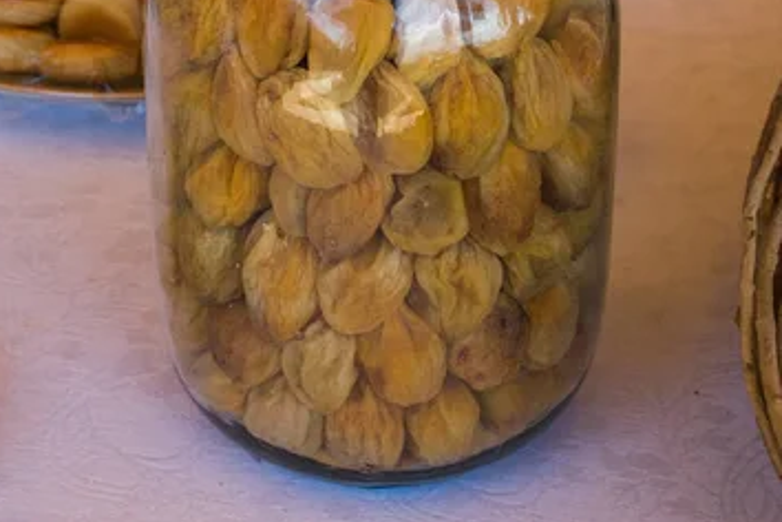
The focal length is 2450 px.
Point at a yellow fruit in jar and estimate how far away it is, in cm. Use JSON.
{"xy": [279, 279], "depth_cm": 69.7}
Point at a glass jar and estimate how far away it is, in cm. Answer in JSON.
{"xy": [378, 98], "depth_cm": 67.4}
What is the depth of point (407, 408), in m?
0.703
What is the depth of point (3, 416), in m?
0.762
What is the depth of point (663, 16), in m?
1.030
